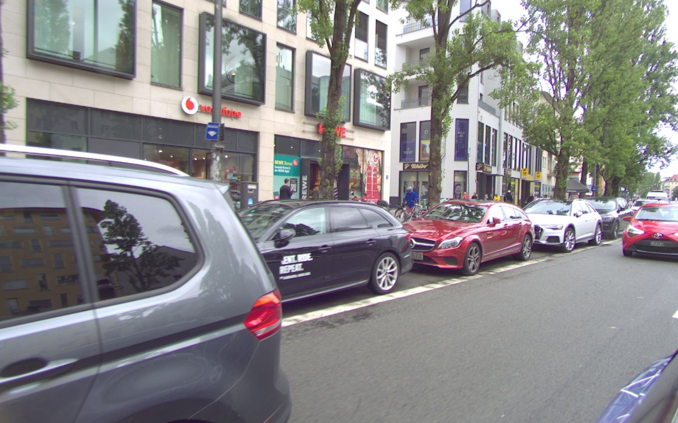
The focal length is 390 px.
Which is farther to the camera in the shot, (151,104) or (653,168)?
(653,168)

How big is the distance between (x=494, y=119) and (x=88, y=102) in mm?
34322

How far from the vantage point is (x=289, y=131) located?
19.1 meters

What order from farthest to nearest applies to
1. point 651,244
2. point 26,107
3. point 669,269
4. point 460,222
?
1. point 26,107
2. point 651,244
3. point 669,269
4. point 460,222

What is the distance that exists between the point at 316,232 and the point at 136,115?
37.9 ft

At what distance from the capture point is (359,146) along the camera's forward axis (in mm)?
23099

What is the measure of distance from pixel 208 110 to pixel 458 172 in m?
24.5

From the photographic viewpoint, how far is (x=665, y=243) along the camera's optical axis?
1030 cm

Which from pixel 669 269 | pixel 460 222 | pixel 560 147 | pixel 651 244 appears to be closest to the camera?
pixel 460 222

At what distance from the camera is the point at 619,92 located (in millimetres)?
27361

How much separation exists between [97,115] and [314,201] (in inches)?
457

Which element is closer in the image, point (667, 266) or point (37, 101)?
point (667, 266)

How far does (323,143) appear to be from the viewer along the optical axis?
1221cm

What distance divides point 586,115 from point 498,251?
27.9 metres

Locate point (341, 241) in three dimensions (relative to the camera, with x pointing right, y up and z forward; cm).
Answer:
(3, -39, 540)

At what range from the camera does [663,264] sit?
930cm

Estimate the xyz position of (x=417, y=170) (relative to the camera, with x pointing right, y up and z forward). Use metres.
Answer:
(7.20, 3.65, 36.31)

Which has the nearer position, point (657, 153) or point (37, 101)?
point (37, 101)

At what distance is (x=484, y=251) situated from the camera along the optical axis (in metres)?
8.04

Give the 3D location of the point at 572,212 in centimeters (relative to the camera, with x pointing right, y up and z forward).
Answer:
(708, -2, 1219)

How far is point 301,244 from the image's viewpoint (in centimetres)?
494

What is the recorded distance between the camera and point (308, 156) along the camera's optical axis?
66.1ft

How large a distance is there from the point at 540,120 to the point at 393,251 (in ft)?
82.2
